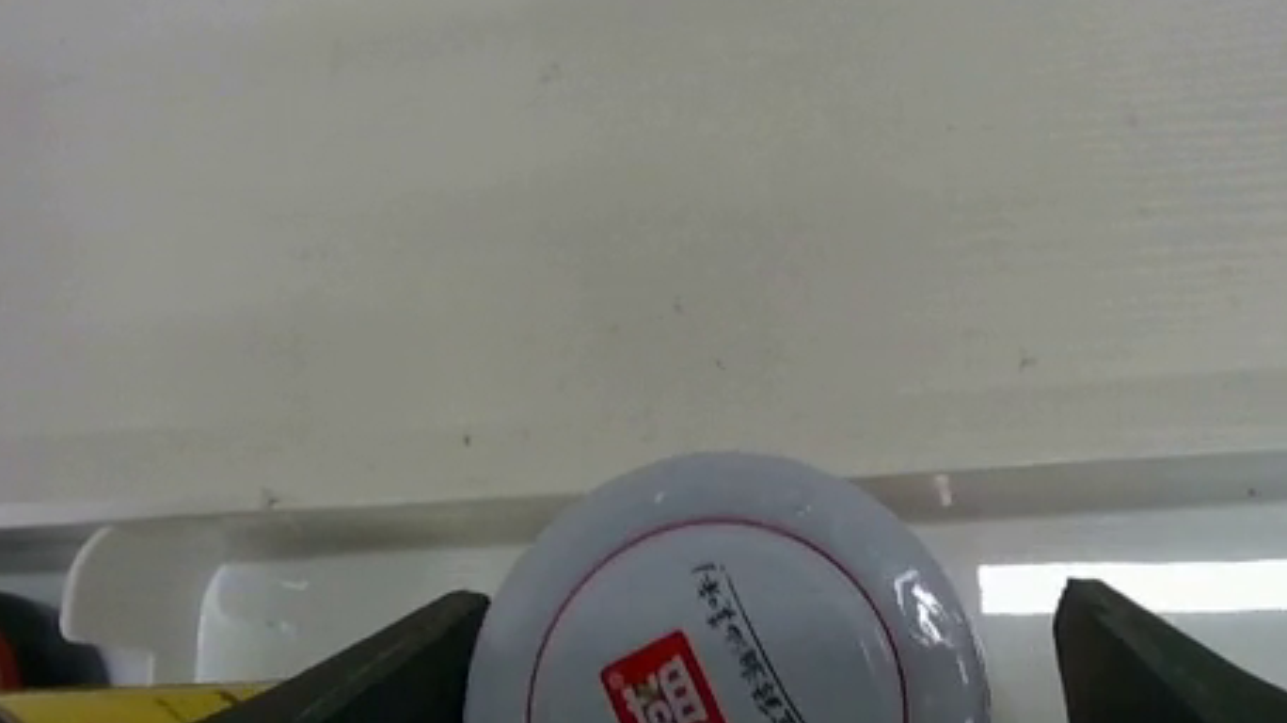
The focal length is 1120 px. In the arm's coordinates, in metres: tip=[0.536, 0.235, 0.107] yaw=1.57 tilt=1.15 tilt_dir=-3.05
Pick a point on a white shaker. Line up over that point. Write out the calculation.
White shaker: at (726, 721)
Spot straight below the gripper: (775, 611)
Gap right in the picture: about 0.000 m
Gap up in the picture: about -0.016 m
Picture right, in the arm's axes = (cos(yaw), sin(yaw)) = (cos(1.57), sin(1.57)) = (0.001, 1.000)
Picture up, in the arm's axes = (-sin(yaw), cos(yaw)) = (-1.000, 0.001)
Move = gap right * picture right + gap up * picture up = 0.000 * (0.001, 1.000) + (-0.016) * (-1.000, 0.001) = (0.016, 0.000) m
Target = tip + move = (0.536, 0.235) + (0.016, 0.000) = (0.552, 0.235) m
Distance to move = sqrt(0.016^2 + 0.000^2) = 0.016 m
Lined up to begin with (within 0.02 m)? 0.016 < 0.02, so yes
